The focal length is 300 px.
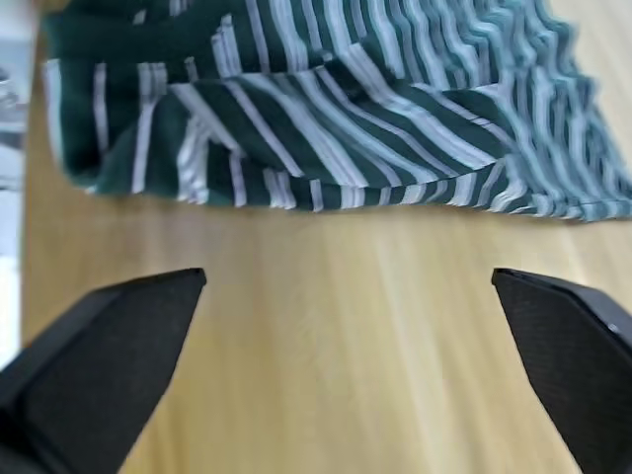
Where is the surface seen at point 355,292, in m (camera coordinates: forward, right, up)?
(0.168, 0.019, -0.023)

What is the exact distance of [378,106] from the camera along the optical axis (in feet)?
0.67

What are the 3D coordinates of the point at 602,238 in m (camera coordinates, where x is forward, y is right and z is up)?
(0.271, 0.255, 0.013)

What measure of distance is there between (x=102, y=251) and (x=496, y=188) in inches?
9.70

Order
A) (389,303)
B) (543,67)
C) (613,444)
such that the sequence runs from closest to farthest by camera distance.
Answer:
(613,444)
(389,303)
(543,67)

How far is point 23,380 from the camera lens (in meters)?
0.04

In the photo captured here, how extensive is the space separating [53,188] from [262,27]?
147 mm

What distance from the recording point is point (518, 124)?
0.26 metres

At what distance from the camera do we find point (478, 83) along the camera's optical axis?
9.89 inches

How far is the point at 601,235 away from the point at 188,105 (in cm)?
34.8

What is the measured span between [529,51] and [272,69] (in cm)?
27.0

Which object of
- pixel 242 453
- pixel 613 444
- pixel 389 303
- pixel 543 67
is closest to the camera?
pixel 613 444

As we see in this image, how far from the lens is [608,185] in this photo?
29.4 centimetres

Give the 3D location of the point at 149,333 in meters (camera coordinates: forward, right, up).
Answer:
(0.070, -0.041, -0.019)

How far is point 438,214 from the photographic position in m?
0.20

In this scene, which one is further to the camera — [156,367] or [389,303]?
[389,303]

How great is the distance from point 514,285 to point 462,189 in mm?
141

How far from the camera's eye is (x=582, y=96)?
0.31m

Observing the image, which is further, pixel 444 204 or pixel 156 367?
pixel 444 204

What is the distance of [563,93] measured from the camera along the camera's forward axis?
0.978 ft

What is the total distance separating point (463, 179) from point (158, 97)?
191mm

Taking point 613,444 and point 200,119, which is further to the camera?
point 200,119

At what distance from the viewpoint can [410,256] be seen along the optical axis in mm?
188
